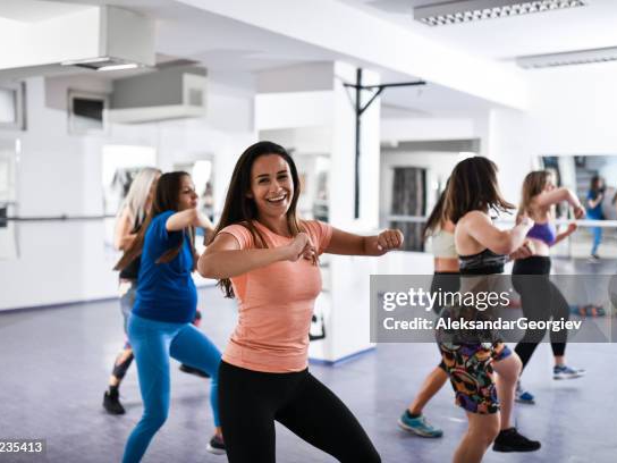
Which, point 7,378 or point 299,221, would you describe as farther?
point 7,378

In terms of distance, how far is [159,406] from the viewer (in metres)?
2.75

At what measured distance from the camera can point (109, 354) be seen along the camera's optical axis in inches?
217

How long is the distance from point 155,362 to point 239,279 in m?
1.01

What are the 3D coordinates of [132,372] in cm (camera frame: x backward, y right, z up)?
(-494, -132, -106)

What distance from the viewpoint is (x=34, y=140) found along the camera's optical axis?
7.47 metres

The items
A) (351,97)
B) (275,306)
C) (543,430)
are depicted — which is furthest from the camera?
(351,97)

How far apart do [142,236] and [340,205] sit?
7.66ft

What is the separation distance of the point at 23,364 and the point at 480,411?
3895mm

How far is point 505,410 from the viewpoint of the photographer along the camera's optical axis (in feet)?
10.8

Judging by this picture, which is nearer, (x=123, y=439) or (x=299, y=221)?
(x=299, y=221)

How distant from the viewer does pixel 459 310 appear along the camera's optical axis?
2.65 metres

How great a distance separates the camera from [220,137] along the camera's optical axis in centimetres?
957

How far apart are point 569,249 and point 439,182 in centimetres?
200

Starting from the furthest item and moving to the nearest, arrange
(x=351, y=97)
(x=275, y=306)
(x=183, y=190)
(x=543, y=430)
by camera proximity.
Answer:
1. (x=351, y=97)
2. (x=543, y=430)
3. (x=183, y=190)
4. (x=275, y=306)

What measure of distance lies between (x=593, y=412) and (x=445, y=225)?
184cm

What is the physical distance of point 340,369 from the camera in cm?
514

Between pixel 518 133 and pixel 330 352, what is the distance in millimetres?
4399

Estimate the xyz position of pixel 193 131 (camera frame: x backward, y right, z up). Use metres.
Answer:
(-9.17, -1.60, 1.40)

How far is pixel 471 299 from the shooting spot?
2.68 m

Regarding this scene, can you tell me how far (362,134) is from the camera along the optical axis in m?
5.61

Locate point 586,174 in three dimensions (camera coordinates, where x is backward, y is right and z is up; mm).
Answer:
(-7627, 3221, 663)

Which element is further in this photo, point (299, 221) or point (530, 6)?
point (530, 6)
